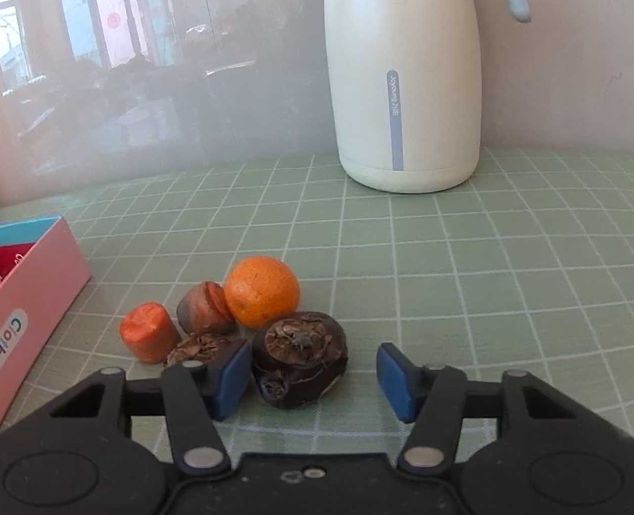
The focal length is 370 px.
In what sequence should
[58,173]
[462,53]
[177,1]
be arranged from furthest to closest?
[58,173] > [177,1] > [462,53]

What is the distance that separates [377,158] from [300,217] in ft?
0.253

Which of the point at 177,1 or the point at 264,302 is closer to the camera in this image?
the point at 264,302

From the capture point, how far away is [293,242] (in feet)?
0.878

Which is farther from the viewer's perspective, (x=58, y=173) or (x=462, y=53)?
(x=58, y=173)

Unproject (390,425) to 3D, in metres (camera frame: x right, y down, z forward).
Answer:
(0.032, 0.072, 0.147)

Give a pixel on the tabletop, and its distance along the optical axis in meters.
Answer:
(500, 283), 0.204 meters

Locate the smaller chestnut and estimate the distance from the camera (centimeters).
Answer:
(199, 348), 15.2 centimeters

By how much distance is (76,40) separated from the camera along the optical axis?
356mm

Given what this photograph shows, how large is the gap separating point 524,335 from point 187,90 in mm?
420

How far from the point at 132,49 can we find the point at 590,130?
0.562 meters

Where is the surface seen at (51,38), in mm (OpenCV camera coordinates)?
(-367, -305, 352)

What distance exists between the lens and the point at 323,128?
1.329 ft

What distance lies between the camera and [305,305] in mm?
214

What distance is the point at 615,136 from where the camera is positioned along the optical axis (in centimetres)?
33.4

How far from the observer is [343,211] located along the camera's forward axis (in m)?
0.293

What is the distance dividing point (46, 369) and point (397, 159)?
11.72 inches

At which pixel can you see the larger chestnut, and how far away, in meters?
(300, 357), 0.153 meters

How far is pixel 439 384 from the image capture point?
83 mm

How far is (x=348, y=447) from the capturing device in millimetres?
142
